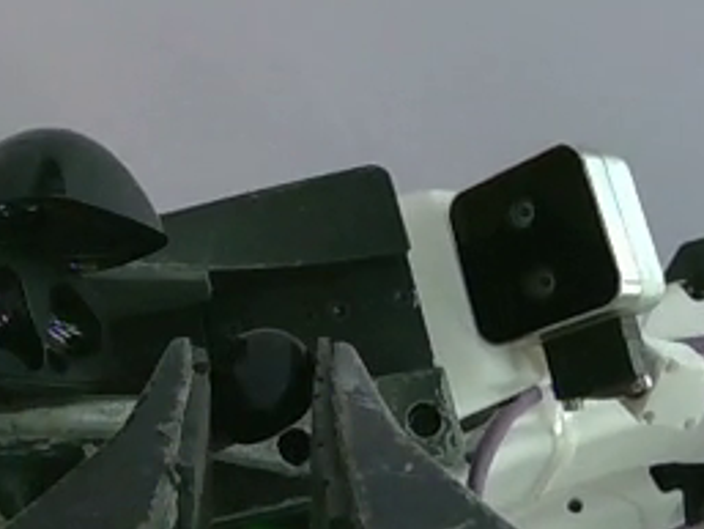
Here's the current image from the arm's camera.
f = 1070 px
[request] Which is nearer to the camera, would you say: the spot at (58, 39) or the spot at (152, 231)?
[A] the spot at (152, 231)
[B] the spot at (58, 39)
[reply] A
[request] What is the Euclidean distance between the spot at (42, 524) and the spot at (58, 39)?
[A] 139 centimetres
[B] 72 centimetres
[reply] B
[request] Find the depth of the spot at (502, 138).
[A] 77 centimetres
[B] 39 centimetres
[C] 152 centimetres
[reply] A
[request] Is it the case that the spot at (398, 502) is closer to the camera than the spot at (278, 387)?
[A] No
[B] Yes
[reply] B
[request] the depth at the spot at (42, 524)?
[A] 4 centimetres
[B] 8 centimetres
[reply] B
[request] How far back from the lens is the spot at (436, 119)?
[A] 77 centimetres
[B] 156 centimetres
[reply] A
